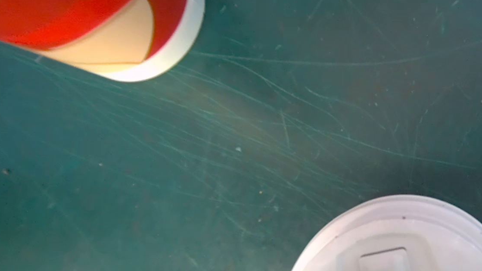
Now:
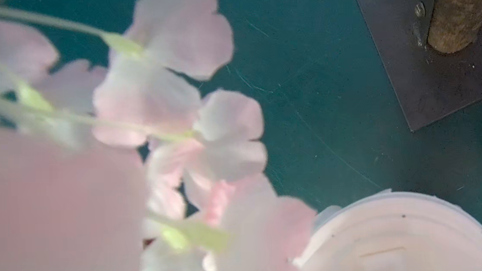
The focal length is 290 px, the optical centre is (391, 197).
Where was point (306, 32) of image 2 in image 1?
out of view
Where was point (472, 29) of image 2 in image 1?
out of view
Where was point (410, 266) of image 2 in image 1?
moved
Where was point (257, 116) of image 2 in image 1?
moved
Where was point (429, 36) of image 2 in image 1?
out of view
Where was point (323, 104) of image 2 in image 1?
out of view
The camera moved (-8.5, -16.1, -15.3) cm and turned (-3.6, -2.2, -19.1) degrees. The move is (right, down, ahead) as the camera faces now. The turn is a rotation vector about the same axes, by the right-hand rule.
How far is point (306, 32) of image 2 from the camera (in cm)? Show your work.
In image 1: out of view, so can't triangulate
Depth by eye ≈ 28.0 cm
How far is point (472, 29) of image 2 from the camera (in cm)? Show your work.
In image 1: out of view, so can't triangulate
Depth by eye ≈ 23.6 cm
